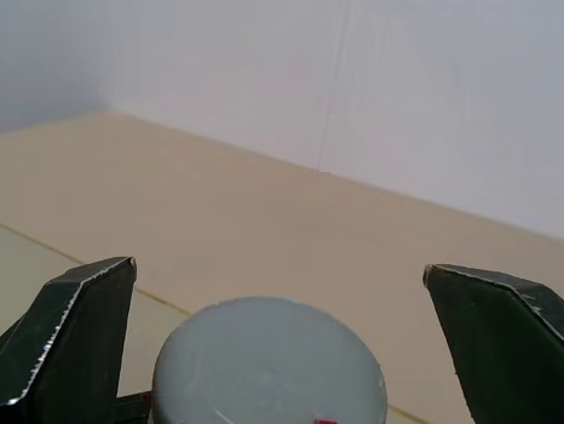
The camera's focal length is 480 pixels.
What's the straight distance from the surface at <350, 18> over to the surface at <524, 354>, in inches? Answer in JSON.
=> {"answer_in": 24}
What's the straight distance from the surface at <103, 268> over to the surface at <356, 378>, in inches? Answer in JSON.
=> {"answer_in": 2}
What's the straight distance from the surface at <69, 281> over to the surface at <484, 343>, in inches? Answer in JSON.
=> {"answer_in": 3}
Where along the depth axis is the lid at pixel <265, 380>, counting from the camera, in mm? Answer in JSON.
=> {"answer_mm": 78}
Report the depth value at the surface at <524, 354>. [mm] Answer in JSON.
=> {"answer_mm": 72}
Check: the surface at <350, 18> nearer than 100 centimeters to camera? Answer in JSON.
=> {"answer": true}
